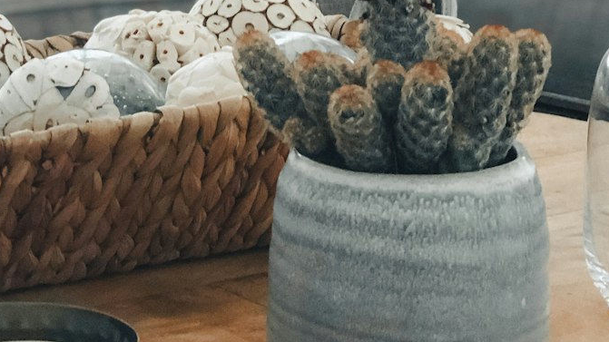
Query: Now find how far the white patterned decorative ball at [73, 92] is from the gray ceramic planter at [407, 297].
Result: 25.7cm
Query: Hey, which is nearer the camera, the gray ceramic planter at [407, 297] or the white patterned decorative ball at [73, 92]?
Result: The gray ceramic planter
